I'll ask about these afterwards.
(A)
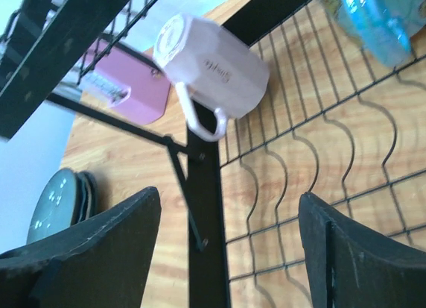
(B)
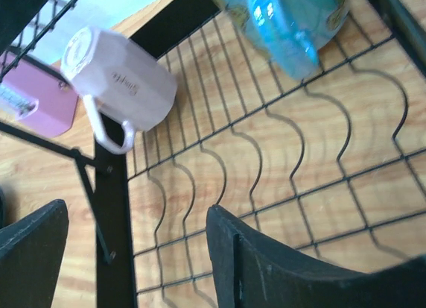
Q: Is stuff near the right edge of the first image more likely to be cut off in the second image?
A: No.
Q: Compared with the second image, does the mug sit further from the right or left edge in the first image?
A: Left.
